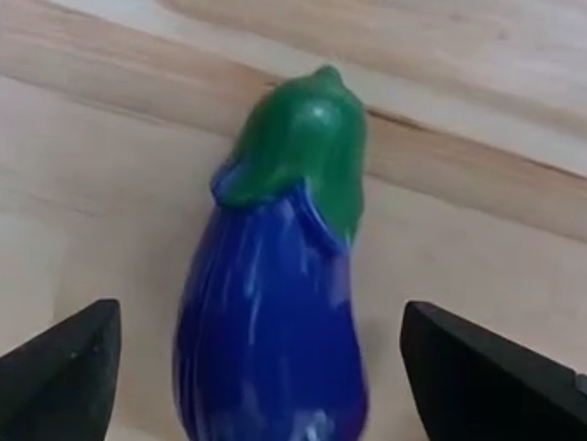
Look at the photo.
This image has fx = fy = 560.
straight-line distance the surface at <553, 149> to the surface at <255, 409>: 0.073 m
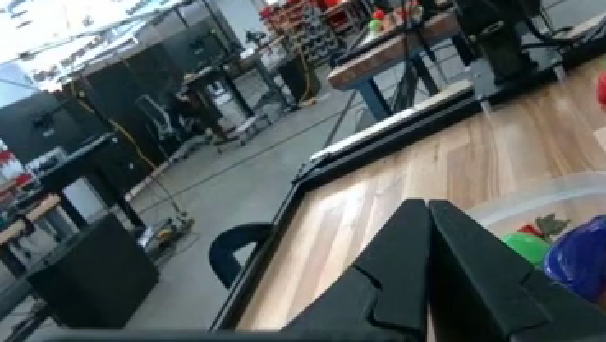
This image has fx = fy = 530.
straight-line distance the surface at <130, 132> to the surface at <516, 124>: 5.244 m
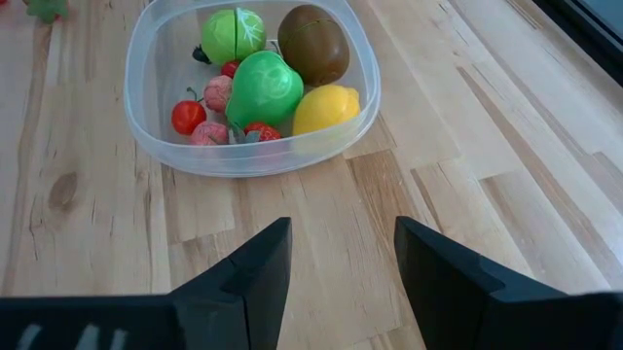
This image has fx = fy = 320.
straight-line distance the surface at <190, 219> to the surface at <301, 43>: 0.147 m
